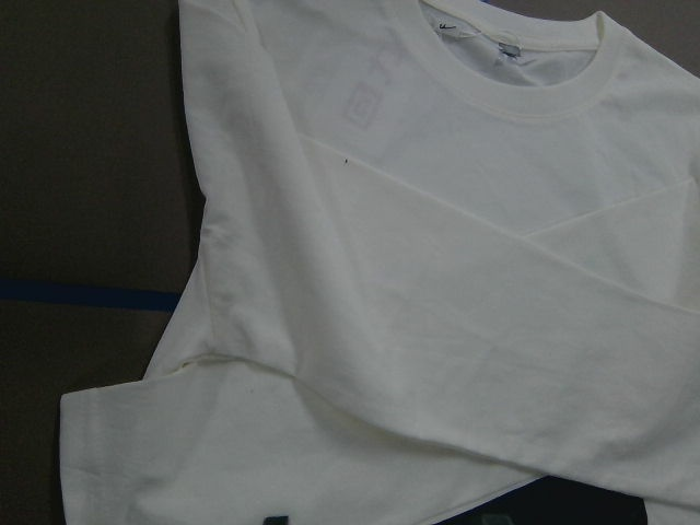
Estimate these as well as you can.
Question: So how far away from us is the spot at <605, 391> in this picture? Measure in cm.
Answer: Around 32.7 cm

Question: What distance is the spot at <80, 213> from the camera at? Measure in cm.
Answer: Around 25.6 cm

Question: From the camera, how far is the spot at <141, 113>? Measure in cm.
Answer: Around 27.5 cm

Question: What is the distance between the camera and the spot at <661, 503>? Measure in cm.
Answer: Around 32.3 cm

